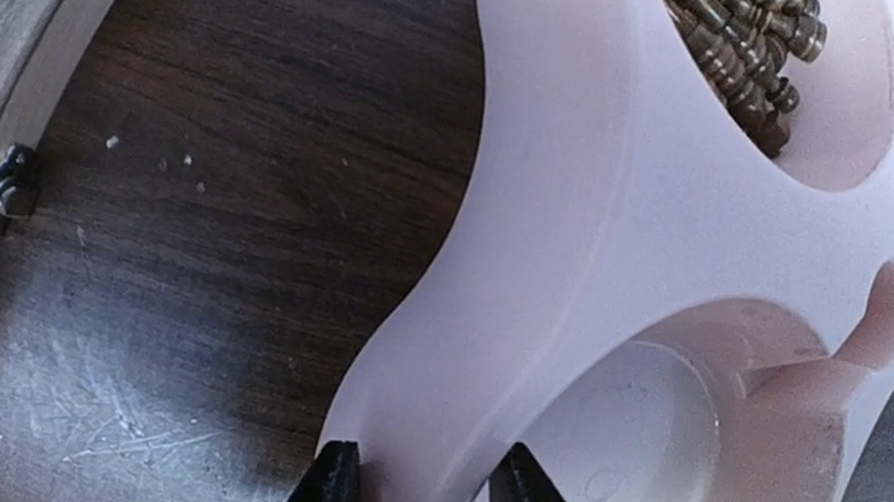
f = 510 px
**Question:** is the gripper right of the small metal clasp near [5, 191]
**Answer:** Yes

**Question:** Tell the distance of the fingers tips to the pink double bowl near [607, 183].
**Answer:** Looks like 6.5 cm.

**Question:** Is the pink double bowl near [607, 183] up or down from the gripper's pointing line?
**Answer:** In the gripper's frame, the vertical direction toward the pink double bowl near [607, 183] is up.

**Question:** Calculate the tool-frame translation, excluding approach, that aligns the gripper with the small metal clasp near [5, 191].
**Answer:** Move the gripper 10.1 cm to the left and 4.9 cm up.

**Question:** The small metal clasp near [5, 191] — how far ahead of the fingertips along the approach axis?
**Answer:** Approx. 2.5 cm.

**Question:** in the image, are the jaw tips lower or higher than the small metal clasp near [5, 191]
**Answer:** The jaw tips are lower in the image.

